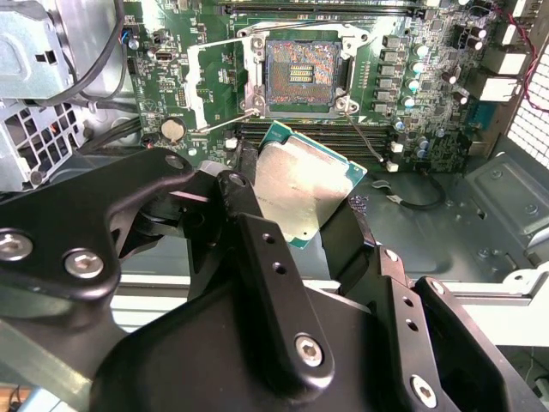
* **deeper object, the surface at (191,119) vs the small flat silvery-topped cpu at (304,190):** The surface at (191,119).
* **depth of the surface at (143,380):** 5 centimetres.
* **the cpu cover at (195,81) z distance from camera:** 29 centimetres.
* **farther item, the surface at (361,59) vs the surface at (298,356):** The surface at (361,59).
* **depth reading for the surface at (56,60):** 20 centimetres.
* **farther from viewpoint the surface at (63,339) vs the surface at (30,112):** The surface at (30,112).
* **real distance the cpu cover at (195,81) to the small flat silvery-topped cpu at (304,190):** 19 centimetres.
